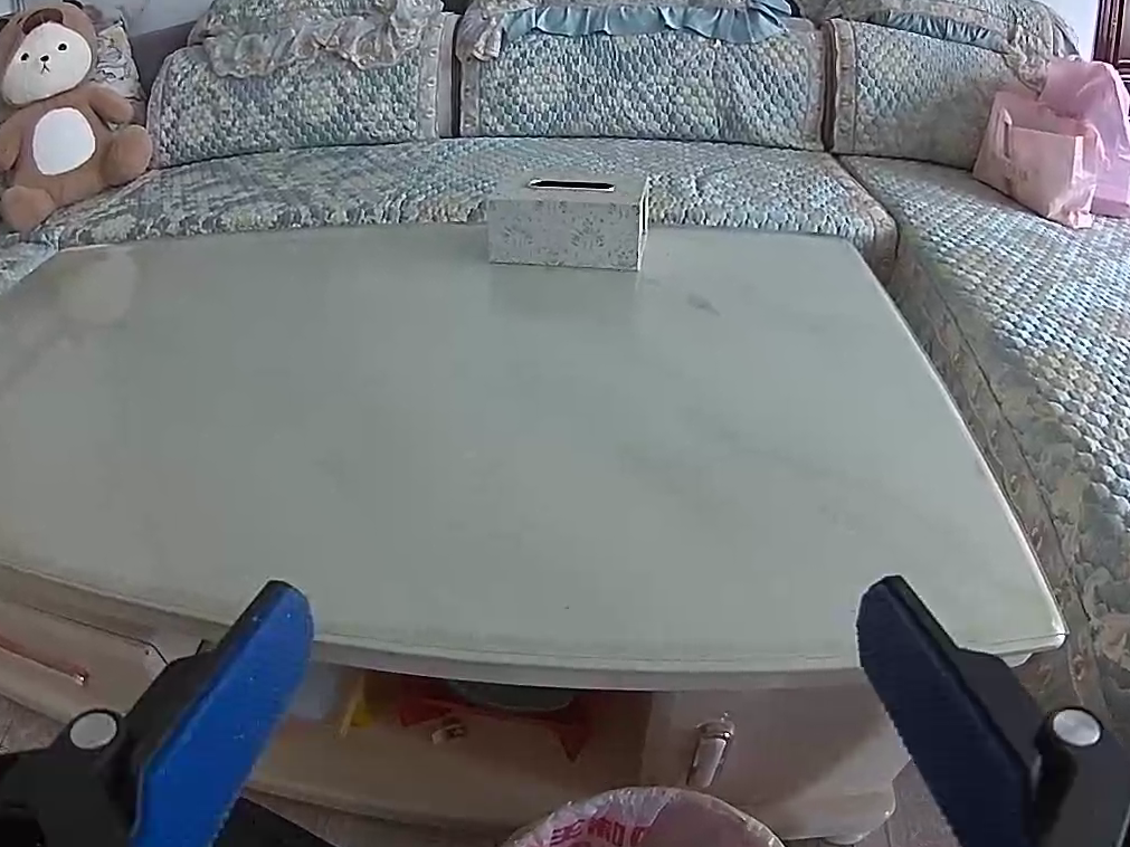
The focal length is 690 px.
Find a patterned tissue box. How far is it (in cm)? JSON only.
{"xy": [581, 221], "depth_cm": 80.0}
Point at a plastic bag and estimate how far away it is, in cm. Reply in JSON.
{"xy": [668, 837], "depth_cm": 51.7}
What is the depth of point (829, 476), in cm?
51.8
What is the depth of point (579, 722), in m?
0.69
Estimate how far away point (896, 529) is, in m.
0.47
